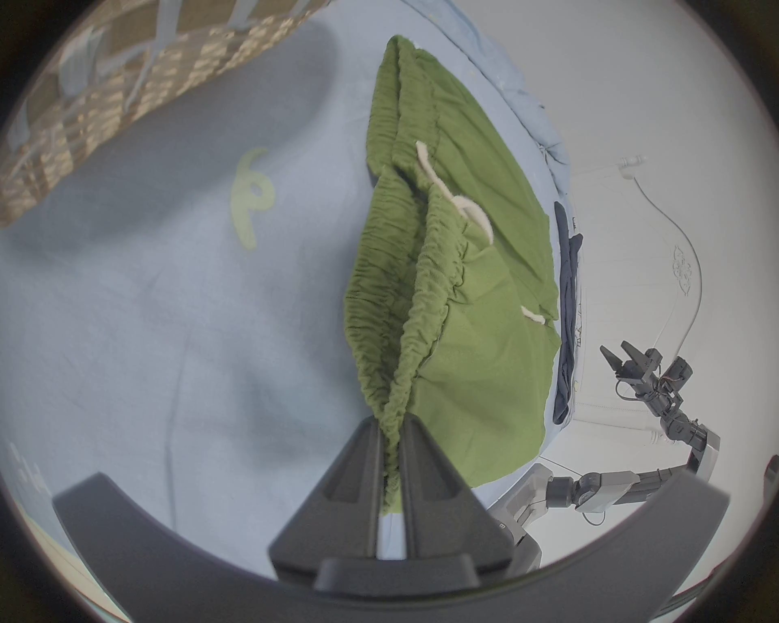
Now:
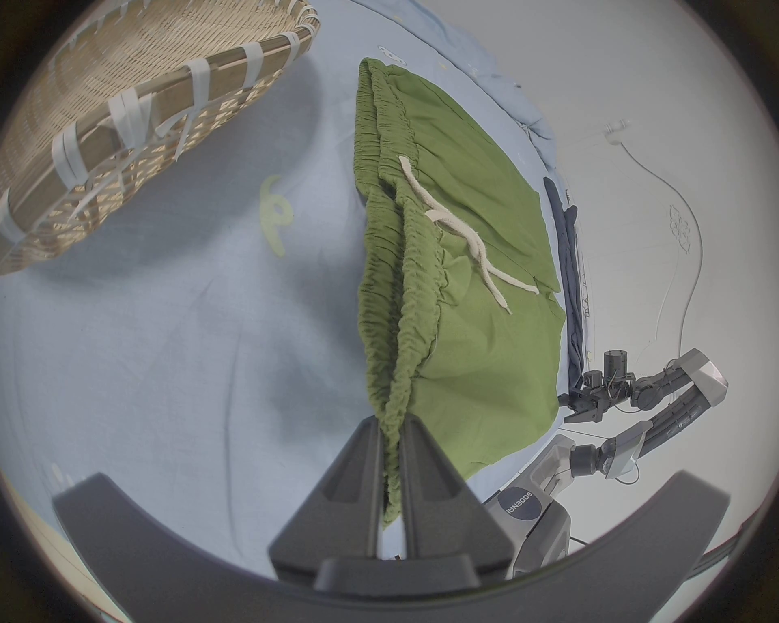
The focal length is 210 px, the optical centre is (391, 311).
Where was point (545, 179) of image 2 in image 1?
[556, 203]
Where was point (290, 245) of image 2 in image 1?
[264, 235]
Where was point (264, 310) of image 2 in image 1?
[220, 316]
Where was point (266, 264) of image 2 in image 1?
[230, 256]
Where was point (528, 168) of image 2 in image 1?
[542, 190]
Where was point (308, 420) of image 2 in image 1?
[265, 452]
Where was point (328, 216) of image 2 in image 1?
[319, 205]
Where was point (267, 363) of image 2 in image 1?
[218, 381]
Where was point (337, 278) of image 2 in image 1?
[318, 284]
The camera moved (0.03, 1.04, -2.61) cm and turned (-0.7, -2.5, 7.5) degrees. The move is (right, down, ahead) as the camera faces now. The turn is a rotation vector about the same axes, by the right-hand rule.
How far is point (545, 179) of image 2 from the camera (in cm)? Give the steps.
Match in image 1: (556, 203)
Lens distortion: too large to triangulate
Depth ≈ 53.2 cm
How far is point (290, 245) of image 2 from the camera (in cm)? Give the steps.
Match in image 1: (264, 235)
Lens distortion: too large to triangulate
Depth ≈ 11.3 cm
